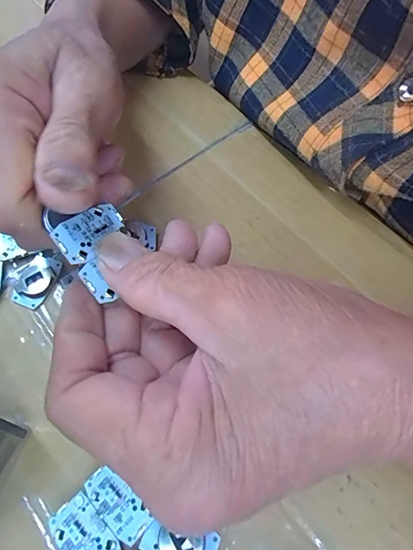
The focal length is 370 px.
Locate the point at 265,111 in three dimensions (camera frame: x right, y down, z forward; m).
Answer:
(0.037, -0.105, 0.235)

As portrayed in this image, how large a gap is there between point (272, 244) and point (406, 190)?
0.231 ft

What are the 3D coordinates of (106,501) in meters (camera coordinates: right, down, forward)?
(-0.041, 0.093, 0.152)

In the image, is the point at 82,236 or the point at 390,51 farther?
the point at 390,51

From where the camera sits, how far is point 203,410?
9.9 centimetres

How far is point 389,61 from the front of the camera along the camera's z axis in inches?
7.27

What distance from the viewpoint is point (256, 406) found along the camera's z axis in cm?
9.5

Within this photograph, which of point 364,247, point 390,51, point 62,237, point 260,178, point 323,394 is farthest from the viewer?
point 260,178

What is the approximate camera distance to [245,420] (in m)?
0.094

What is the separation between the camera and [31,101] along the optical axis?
134 mm

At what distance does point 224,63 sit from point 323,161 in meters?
0.123

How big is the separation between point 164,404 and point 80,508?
3.39 inches

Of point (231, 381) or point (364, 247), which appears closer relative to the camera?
point (231, 381)

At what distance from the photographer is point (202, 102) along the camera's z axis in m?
0.267

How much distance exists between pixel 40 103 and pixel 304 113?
0.478 ft

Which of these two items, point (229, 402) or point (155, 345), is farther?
point (155, 345)

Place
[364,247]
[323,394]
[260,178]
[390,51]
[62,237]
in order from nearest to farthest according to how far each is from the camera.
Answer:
[323,394] → [62,237] → [390,51] → [364,247] → [260,178]

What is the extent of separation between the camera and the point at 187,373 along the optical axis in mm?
111

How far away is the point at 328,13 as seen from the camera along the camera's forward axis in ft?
0.642

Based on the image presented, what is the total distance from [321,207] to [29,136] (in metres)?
0.164

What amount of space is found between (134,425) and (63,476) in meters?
0.092

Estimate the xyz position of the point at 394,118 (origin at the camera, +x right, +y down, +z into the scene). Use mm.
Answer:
(92, -77, 186)

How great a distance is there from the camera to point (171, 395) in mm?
105
